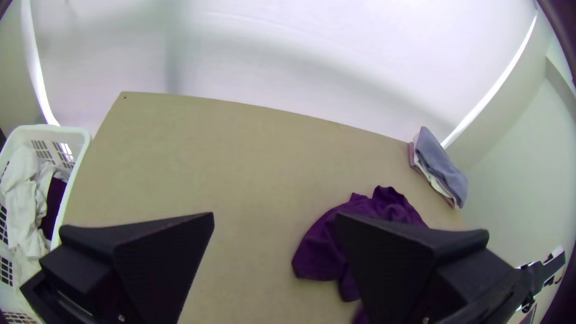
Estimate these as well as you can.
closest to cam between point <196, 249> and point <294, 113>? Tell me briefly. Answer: Point <196, 249>, I think.
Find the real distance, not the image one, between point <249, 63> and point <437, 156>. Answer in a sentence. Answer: My estimate is 68.1cm.
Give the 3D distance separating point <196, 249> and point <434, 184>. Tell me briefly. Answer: approx 77.7cm
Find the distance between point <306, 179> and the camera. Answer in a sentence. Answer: Its depth is about 42.3cm.
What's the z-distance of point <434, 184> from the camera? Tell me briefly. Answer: 56.9cm from the camera.
